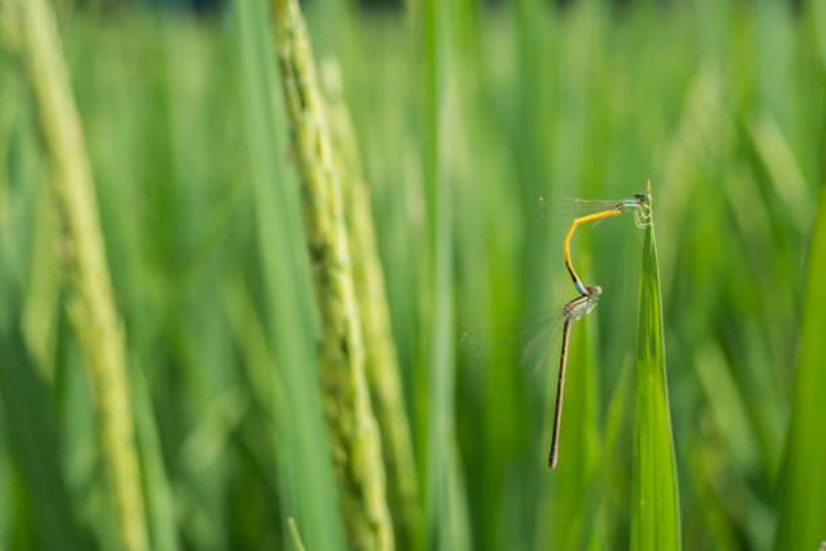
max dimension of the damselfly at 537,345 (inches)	1.2
